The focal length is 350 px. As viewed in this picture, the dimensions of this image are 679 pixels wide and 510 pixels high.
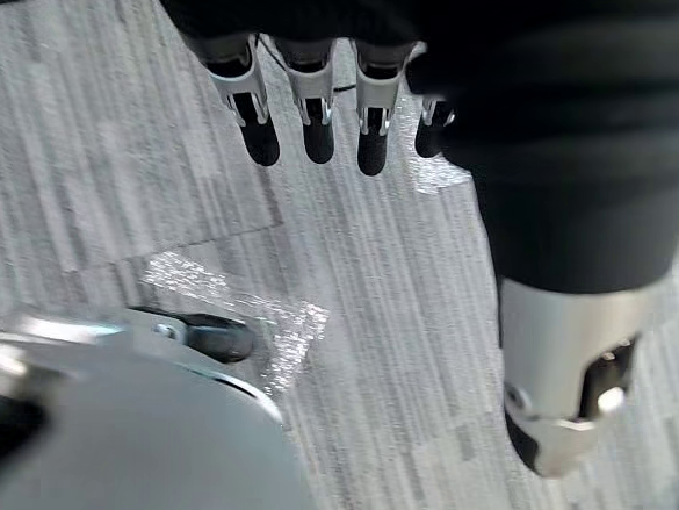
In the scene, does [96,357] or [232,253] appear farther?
[232,253]

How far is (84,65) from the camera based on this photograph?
53.9 cm

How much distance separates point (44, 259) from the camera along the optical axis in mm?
518

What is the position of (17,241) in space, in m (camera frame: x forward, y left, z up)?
(0.513, 0.459, 0.019)

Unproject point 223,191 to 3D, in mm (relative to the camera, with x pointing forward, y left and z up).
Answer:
(564, 183, 100)

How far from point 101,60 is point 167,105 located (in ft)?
0.36

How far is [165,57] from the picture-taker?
1.835ft

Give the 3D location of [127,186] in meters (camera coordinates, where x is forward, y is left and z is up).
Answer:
(0.543, 0.320, 0.103)

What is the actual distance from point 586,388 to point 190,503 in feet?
0.39

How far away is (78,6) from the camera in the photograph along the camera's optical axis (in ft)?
1.77

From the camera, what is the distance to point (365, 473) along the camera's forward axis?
1.969 ft

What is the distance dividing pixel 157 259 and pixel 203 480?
486 millimetres

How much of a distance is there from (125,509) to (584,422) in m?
0.12

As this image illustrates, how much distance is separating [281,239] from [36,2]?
492 mm

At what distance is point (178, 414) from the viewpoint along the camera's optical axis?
0.461 feet

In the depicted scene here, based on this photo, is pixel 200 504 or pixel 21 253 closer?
pixel 200 504

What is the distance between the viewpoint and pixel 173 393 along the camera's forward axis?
0.15m

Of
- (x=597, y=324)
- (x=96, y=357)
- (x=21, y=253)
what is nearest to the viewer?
(x=597, y=324)

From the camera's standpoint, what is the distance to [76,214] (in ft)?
1.74

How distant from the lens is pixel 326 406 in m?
0.59

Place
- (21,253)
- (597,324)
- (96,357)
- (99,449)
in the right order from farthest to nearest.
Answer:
(21,253) > (96,357) > (99,449) > (597,324)

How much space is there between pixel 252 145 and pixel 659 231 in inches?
5.83
